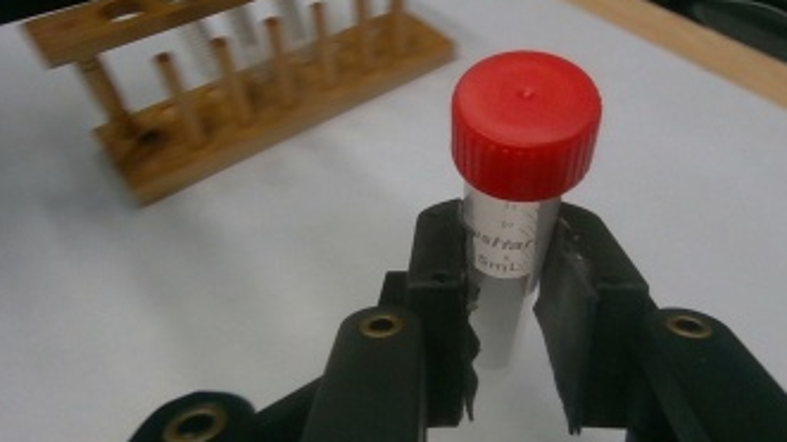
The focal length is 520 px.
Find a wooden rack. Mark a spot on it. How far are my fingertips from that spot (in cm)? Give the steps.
Where the fingertips would meet: pixel (494, 248), depth ≈ 11.2 cm
Wooden rack: pixel (179, 141), depth ≈ 30.7 cm
Ahead = object depth - fingertip depth = 30.7 - 11.2 = 19.5 cm
Right of the fingertips ≈ -17.2 cm
Down from the fingertips ≈ -5.2 cm
Total distance = sqrt(ahead^2 + right^2 + down^2) = sqrt(19.5^2 + (-17.2)^2 + (-5.2)^2) = 26.5 cm
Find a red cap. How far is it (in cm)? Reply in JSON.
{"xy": [526, 105], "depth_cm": 6.3}
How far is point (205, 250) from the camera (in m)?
0.273
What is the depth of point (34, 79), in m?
0.366
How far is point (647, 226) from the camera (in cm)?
29.4
